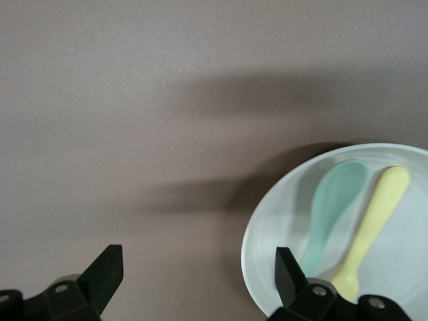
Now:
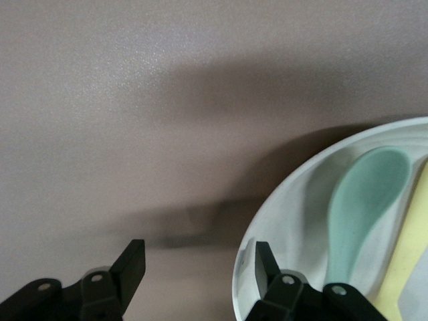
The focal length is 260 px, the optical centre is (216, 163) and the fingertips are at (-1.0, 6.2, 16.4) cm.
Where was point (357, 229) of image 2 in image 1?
[331, 214]
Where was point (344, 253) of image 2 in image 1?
[321, 231]
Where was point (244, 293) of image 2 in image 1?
[249, 254]
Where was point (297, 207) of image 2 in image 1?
[291, 195]
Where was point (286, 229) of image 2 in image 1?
[282, 211]
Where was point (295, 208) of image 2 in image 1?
[291, 196]
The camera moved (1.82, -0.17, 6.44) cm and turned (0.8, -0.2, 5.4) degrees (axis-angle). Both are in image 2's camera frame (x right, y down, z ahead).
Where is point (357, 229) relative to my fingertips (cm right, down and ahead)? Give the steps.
Match in image 1: (331, 214)
Lens distortion: small
With the camera's turn undone = (331, 214) rotated by (-0.8, 0.2, -5.4) degrees = (337, 207)
Shift in y = 207 - 229 = -22 px
Pixels from centre = 207 - 163 = 44 px
Depth = (focal length * move down - pixels from centre * move ahead) / shift = (260 * (-0.17) - 44 * 6.44) / (-22) = (-44.2 - 283.36) / (-22) = -327.56 / (-22) = 14.9 cm
Right of the camera = (x - centre x) * depth / focal length = (357 - 216) * 14.9 / 260 = 8.1 cm
Down from the camera = (y - centre y) * depth / focal length = (229 - 163) * 14.9 / 260 = 3.8 cm
Offset = (right, down, depth) - fingertips = (8.1, 3.8, 14.9) - (-1.0, 6.2, 16.4) = (9.1, -2.4, -1.5) cm
Between the fingers? no
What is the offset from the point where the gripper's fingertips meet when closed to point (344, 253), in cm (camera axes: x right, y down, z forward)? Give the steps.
Match in image 1: (321, 231)
Lens distortion: small
With the camera's turn undone = (321, 231) rotated by (-0.8, 0.2, -5.4) degrees = (329, 225)
Shift in y = 225 - 253 = -28 px
Pixels from centre = 225 - 163 = 62 px
Depth = (focal length * move down - pixels from centre * move ahead) / shift = (260 * (-0.17) - 62 * 6.44) / (-28) = (-44.2 - 399.28) / (-28) = -443.48 / (-28) = 15.8 cm
Right of the camera ~ 7.9 cm
Down from the camera ~ 5.6 cm
Offset = (right, down, depth) - fingertips = (7.9, 5.6, 15.8) - (-1.0, 6.2, 16.4) = (8.9, -0.6, -0.6) cm
Between the fingers? no
